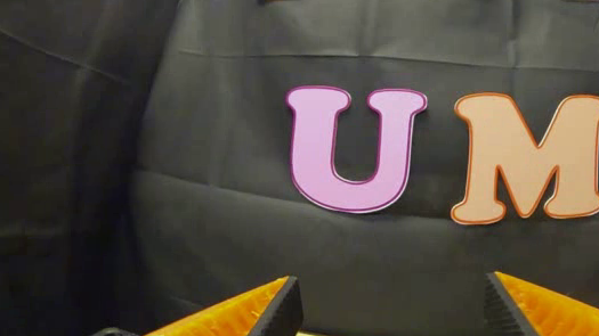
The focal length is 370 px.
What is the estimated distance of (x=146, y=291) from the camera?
36.86 inches

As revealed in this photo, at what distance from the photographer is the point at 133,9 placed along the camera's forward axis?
0.780 m

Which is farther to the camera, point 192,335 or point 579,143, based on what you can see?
point 579,143

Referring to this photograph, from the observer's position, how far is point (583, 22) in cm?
55.9

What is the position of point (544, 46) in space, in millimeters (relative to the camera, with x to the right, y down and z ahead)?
(526, -289, 607)

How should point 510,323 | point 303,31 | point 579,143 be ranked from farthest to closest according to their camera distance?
point 303,31 → point 579,143 → point 510,323

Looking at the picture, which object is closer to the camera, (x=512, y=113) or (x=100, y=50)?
(x=512, y=113)

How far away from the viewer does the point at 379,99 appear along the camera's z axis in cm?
75.0

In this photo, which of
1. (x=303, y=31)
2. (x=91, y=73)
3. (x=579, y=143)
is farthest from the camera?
(x=303, y=31)

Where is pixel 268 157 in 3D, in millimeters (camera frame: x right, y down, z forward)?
(-72, -25, 839)

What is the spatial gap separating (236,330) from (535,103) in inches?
28.87

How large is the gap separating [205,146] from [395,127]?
1.542 ft

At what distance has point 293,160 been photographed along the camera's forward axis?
816 mm

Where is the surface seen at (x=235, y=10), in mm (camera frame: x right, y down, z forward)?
(-201, -482, 918)

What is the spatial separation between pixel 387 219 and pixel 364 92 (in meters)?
0.318

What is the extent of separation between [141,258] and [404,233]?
721 mm

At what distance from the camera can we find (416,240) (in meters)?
0.706

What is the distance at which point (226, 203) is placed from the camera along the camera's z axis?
2.801 feet

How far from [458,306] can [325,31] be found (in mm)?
786

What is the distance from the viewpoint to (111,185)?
2.762 feet

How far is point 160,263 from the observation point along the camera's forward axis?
91.9 centimetres

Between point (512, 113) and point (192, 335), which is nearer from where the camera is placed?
point (192, 335)

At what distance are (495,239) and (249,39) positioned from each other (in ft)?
2.646
